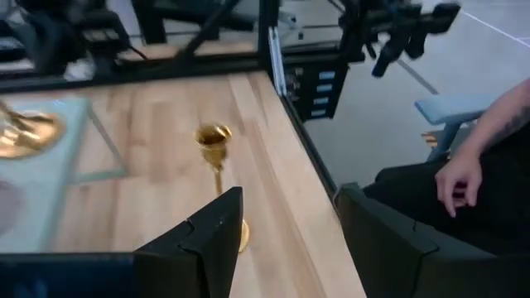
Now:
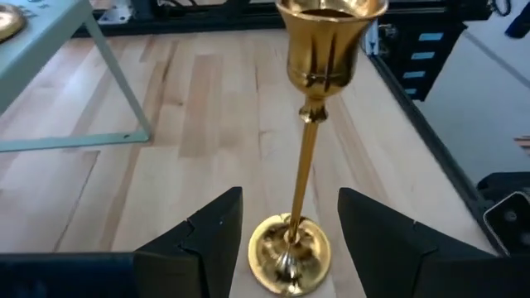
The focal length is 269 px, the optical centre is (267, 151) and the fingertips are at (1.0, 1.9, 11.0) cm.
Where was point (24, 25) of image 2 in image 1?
[65, 130]
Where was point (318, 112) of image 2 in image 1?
[219, 166]
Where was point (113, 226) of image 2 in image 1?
[111, 235]
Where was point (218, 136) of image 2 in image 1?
[175, 166]
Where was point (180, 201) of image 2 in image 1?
[155, 215]
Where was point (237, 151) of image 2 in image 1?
[190, 177]
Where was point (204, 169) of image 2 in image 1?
[168, 191]
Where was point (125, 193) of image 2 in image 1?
[115, 213]
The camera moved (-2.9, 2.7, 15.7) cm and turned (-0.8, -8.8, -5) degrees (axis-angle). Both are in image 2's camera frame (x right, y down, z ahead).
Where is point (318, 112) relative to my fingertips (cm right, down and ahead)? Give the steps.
Same point in image 1: (219, 166)
Lens distortion: small
Without the rotation = (219, 166) rotated by (0.8, 8.8, 5) degrees = (260, 160)
Shift in x = 260 - 318 = -58 px
Pixels from centre = 260 - 267 = -7 px
Depth = (focal length · move right - pixels from centre · move ahead) / shift = (269 · (-2.9) - (-7) · 15.7) / (-58) = (-780.1 - (-109.9)) / (-58) = -670.2 / (-58) = 11.6 cm
Right of the camera = (x - centre x) · depth / focal length = (318 - 267) · 11.6 / 269 = 2.2 cm
Down from the camera = (y - centre y) · depth / focal length = (112 - 151) · 11.6 / 269 = -1.7 cm
Offset = (right, down, depth) - fingertips = (2.2, -1.7, 11.6) - (1.0, 1.9, 11.0) = (1.2, -3.6, 0.6) cm
Would closing now pinch that exact spot? no
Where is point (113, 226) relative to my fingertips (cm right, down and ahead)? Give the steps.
Same point in image 1: (111, 235)
Lens distortion: small
Without the rotation = (111, 235) rotated by (0.8, 8.8, 5) degrees = (157, 214)
Shift in x = 157 - 113 = 44 px
Pixels from centre = 157 - 267 = -110 px
Depth = (focal length · move right - pixels from centre · move ahead) / shift = (269 · (-2.9) - (-110) · 15.7) / 44 = (-780.1 - (-1727)) / 44 = 946.9 / 44 = 21.5 cm
Right of the camera ≈ -12.4 cm
Down from the camera ≈ 6.1 cm
Offset = (right, down, depth) - fingertips = (-12.4, 6.1, 21.5) - (1.0, 1.9, 11.0) = (-13.4, 4.2, 10.5) cm
Would closing now pinch that exact spot? no
